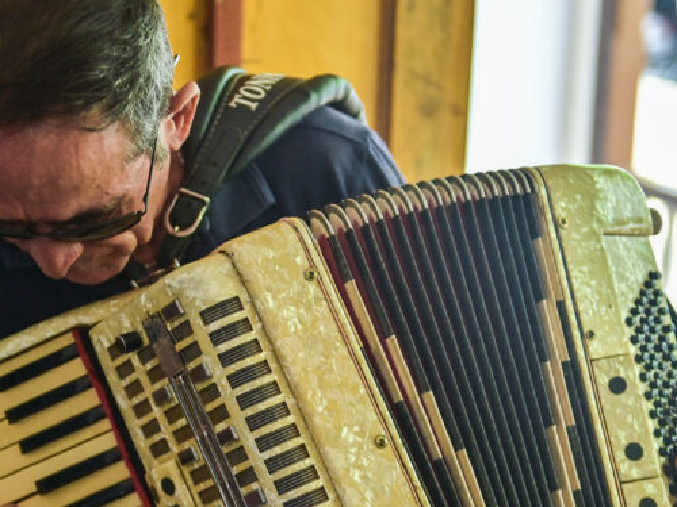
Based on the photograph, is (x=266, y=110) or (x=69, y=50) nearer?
(x=69, y=50)

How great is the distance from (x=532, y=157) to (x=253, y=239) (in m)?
1.87

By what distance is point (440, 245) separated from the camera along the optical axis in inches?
47.3

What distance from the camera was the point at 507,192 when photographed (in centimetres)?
124

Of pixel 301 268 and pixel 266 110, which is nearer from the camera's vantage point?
pixel 301 268

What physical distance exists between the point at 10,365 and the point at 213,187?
361 millimetres

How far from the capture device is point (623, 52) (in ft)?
10.0

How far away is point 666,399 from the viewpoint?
1270mm

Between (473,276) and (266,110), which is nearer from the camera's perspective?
(473,276)

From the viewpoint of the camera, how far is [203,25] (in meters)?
2.15

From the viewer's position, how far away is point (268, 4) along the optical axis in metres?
2.21

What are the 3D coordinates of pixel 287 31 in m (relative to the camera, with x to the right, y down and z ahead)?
(-0.09, -0.41, 2.25)

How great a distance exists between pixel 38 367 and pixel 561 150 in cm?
198

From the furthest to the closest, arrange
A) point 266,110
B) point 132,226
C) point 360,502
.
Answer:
point 266,110
point 132,226
point 360,502

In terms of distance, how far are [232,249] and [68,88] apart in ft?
0.85

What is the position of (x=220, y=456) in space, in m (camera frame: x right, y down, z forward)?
(-0.11, 0.19, 1.10)

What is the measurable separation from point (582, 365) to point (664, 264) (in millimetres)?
2411

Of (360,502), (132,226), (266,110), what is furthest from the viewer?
(266,110)

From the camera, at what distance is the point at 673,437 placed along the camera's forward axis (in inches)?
49.9

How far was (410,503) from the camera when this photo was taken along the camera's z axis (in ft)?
3.59

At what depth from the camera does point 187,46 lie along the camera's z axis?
214cm

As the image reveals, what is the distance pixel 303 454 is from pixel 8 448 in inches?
13.1

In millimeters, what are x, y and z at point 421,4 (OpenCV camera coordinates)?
(157, -473, 2354)
